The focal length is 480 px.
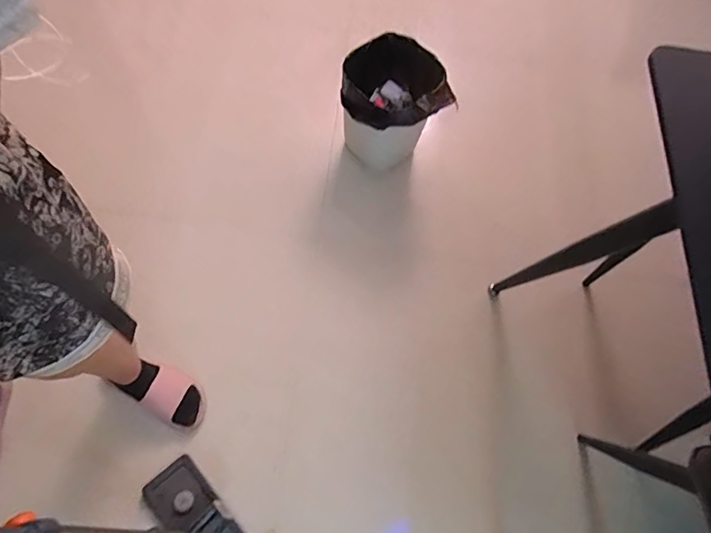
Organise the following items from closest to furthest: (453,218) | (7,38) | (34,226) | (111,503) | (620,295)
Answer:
1. (7,38)
2. (34,226)
3. (111,503)
4. (620,295)
5. (453,218)

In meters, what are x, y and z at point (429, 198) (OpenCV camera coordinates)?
(0.239, -0.221, 1.555)

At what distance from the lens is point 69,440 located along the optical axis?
3.536 feet

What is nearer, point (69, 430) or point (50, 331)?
point (50, 331)

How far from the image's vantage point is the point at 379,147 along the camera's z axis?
1535 mm

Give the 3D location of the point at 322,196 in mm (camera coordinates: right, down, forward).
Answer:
(-119, -250, 1701)

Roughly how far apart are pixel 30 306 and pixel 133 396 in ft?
2.370

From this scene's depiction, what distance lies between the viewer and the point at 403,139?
1.499 meters

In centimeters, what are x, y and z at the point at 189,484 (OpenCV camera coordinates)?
(-36.9, 48.6, 106.4)

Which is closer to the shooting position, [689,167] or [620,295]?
[689,167]

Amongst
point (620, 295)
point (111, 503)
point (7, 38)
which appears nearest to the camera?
point (7, 38)

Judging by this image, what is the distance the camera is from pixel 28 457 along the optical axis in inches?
41.75

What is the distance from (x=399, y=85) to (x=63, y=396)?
1178 millimetres

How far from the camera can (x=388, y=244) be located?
152.6 cm

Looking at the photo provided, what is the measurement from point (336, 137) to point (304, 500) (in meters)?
1.113

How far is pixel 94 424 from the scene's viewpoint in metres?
1.089

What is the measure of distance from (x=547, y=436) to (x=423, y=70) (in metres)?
1.040

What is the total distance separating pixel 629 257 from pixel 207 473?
1.186m

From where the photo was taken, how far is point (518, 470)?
1.237 meters

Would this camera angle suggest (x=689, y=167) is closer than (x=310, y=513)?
Yes

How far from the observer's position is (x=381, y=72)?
4.615 ft

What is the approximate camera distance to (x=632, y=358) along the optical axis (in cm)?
129.2

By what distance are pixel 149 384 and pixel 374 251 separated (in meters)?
0.762
